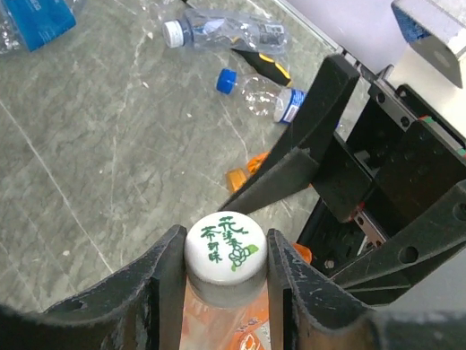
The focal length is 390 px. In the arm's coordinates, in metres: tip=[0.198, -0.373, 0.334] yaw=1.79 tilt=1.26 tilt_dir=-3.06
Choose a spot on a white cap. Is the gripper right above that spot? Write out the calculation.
White cap: pixel (225, 246)
Going straight down, the gripper lands at: (229, 235)
Gap right in the image ~ -0.007 m
Gap up in the image ~ -0.008 m
Image right, in the arm's axes = (cos(yaw), sin(yaw)) = (cos(1.79), sin(1.79)) = (-0.217, 0.976)
Image up, in the arm's axes = (-sin(yaw), cos(yaw)) = (-0.976, -0.217)
Move = gap right * image right + gap up * image up = -0.007 * (-0.217, 0.976) + (-0.008) * (-0.976, -0.217) = (0.009, -0.005) m
Goal = tip + move = (0.198, -0.373) + (0.009, -0.005) = (0.207, -0.378) m
Distance to move = sqrt(0.009**2 + (-0.005)**2) = 0.010 m
Lined up (within 0.02 m)? 0.010 < 0.02, so yes
